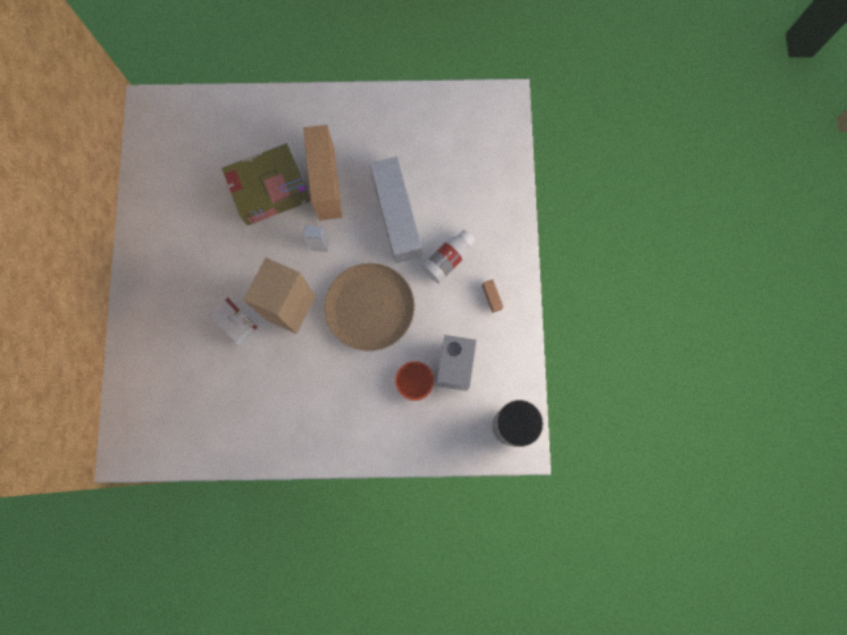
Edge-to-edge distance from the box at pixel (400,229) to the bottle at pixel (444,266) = 0.6in
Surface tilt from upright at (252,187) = 90 degrees
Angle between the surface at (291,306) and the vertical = 0 degrees
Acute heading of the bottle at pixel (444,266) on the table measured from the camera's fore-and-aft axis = 44 degrees
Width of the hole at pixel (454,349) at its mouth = 1.0in
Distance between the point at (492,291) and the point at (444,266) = 3.8in
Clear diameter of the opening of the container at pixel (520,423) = 2.8in
